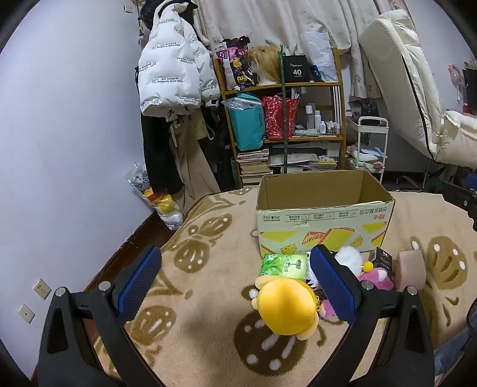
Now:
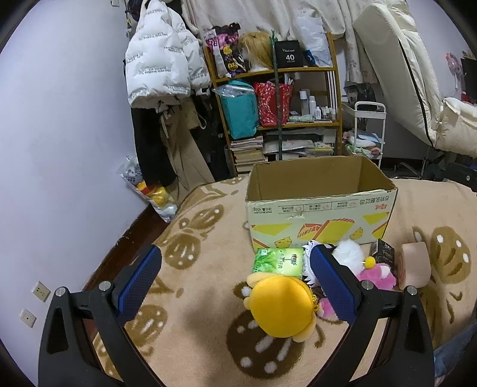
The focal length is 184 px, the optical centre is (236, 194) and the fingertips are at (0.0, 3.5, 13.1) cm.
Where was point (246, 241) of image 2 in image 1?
[253, 248]
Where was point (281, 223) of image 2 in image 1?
[288, 231]
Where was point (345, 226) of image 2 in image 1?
[346, 235]
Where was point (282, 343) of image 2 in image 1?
[286, 341]
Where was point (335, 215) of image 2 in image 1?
[337, 224]
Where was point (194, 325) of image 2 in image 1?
[202, 325]
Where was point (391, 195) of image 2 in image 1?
[389, 206]
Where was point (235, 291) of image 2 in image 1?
[243, 293]
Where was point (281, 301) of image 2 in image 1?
[285, 301]
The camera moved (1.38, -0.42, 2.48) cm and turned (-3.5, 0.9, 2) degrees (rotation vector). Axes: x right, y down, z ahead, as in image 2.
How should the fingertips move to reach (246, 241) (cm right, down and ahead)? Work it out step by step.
Same point in image 1: (253, 248)
Lens distortion: small
With the camera's turn undone = (253, 248) rotated by (3.5, -0.9, -2) degrees = (251, 235)
Parallax in y = 235 - 241 = -6 px, too small to triangulate
Depth ≈ 34.7 cm
Right of the camera ≈ 1.9 cm
Down from the camera ≈ 9.2 cm
From the fingertips = (right, down, depth) - fingertips = (1.9, 9.2, 34.7) - (0.0, 3.5, 13.1) = (1.9, 5.7, 21.6) cm
Would the fingertips close on that exact spot? no
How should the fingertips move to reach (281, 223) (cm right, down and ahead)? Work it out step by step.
Same point in image 1: (288, 231)
Lens distortion: small
With the camera's turn undone = (288, 231) rotated by (3.5, -0.9, -2) degrees = (285, 218)
Parallax in y = 218 - 223 = -5 px, too small to triangulate
Depth ≈ 26.7 cm
Right of the camera ≈ 6.8 cm
Down from the camera ≈ 4.4 cm
From the fingertips = (right, down, depth) - fingertips = (6.8, 4.4, 26.7) - (0.0, 3.5, 13.1) = (6.8, 0.9, 13.6) cm
Would the fingertips close on that exact spot? no
